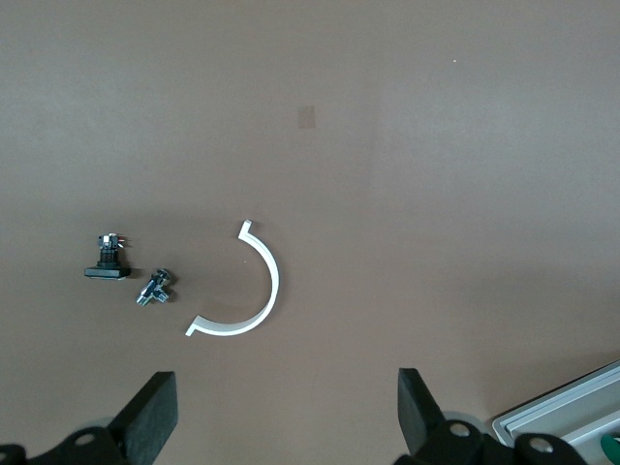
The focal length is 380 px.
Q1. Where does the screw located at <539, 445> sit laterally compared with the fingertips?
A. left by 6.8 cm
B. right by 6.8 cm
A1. B. right by 6.8 cm

